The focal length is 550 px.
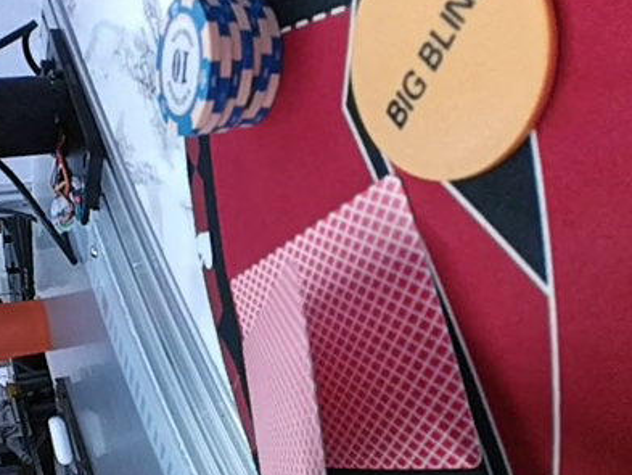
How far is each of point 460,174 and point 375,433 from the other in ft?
0.222

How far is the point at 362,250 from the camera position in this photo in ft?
0.411

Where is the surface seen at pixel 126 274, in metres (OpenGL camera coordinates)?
(-0.106, -0.021, -0.299)

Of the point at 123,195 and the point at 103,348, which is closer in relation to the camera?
the point at 123,195

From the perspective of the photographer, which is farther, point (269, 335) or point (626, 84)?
point (269, 335)

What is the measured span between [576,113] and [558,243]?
0.069ft

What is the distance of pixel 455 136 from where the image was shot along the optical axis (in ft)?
0.313

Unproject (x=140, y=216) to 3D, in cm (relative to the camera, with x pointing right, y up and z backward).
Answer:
(-8.8, 1.0, -26.9)

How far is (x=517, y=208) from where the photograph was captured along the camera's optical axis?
3.56 inches

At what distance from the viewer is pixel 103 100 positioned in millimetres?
309

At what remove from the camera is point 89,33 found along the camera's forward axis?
335 mm

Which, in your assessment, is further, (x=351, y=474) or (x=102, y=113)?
(x=102, y=113)

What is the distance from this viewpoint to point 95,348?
0.408m

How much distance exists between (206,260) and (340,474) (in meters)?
0.093

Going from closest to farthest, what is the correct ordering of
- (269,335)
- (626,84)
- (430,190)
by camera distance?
1. (626,84)
2. (430,190)
3. (269,335)

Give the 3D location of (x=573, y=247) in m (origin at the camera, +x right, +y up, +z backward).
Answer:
(0.041, -0.002, -0.082)

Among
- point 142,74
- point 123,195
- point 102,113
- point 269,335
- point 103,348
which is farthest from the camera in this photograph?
point 103,348

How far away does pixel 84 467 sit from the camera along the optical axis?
0.564m

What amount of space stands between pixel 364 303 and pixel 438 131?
46 mm

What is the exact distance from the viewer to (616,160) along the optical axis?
7.4cm

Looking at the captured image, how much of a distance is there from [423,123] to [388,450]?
0.247ft

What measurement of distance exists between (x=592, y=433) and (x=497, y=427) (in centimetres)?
2.1

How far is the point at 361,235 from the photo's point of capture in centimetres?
12.5
